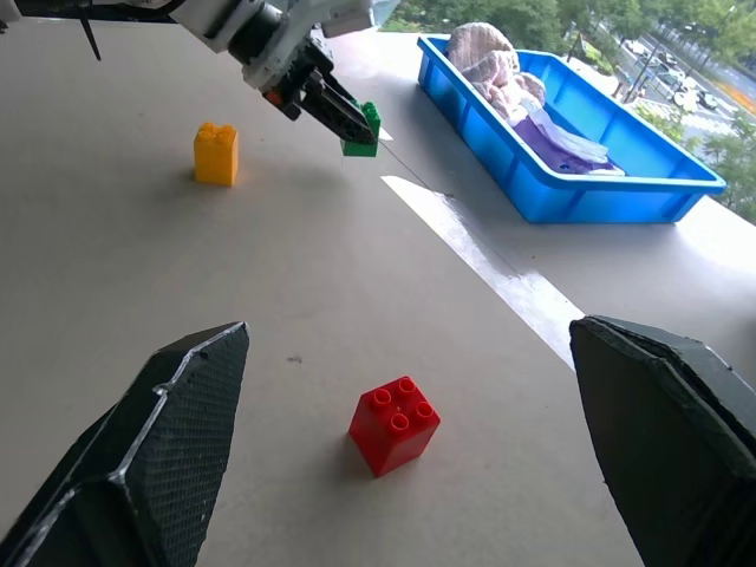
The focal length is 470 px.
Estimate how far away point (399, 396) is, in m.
0.234
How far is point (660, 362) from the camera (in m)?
0.072
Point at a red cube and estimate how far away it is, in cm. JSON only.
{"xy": [395, 422], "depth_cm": 22.6}
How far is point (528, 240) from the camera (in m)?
0.445
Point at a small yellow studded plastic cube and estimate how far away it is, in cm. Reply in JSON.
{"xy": [216, 142], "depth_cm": 37.3}
